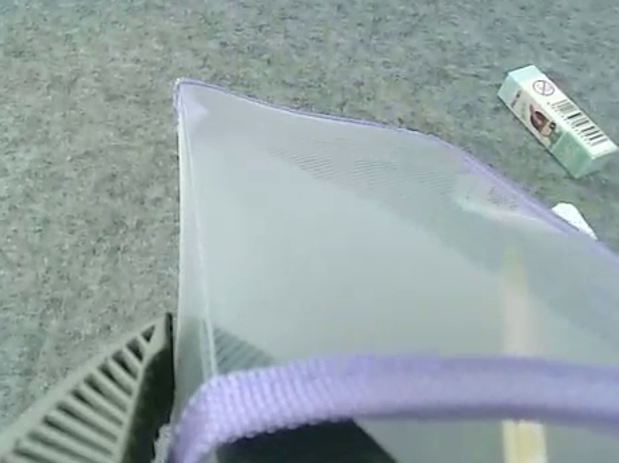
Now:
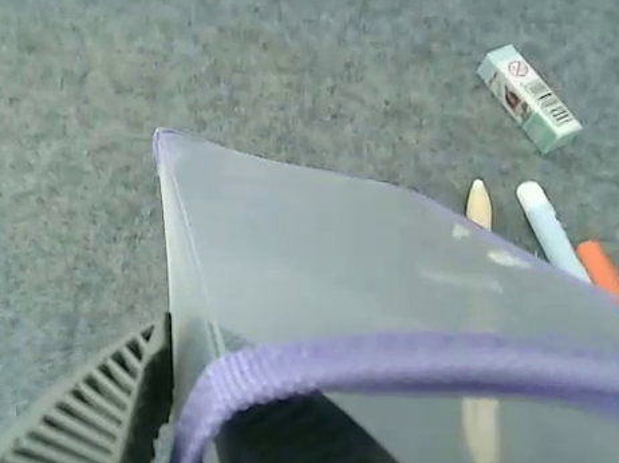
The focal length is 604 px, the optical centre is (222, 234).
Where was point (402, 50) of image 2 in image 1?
[416, 70]
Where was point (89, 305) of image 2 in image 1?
[57, 324]
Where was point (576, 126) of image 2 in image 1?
[612, 146]
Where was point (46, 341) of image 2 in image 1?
[2, 364]
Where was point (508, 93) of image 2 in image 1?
[533, 113]
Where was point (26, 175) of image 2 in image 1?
out of view
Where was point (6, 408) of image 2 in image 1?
out of view
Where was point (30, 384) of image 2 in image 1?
out of view
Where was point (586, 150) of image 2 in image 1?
out of view
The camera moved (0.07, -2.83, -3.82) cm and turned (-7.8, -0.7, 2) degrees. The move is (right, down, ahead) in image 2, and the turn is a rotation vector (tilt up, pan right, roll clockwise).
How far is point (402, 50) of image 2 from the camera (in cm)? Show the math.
Match in image 1: (416, 70)
Lens distortion: small
With the camera's turn undone = (416, 70) rotated by (7.8, 0.7, -2) degrees = (426, -30)
Disparity in y = -30 - 50 = -80 px
Pixels from centre = -30 - 234 = -264 px
Depth = (focal length * move down - pixels from centre * move ahead) / disparity = (604 * (-2.83) - (-264) * (-3.82)) / (-80) = (-1709.32 - 1008.48) / (-80) = -2717.8 / (-80) = 34.0 cm
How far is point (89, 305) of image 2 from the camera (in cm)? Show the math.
Match in image 1: (57, 324)
Lens distortion: small
With the camera's turn undone = (57, 324) rotated by (7.8, 0.7, -2) degrees = (69, 246)
Disparity in y = 246 - 305 = -59 px
Pixels from centre = 246 - 234 = 12 px
Depth = (focal length * move down - pixels from centre * move ahead) / disparity = (604 * (-2.83) - 12 * (-3.82)) / (-59) = (-1709.32 - (-45.84)) / (-59) = -1663.48 / (-59) = 28.2 cm
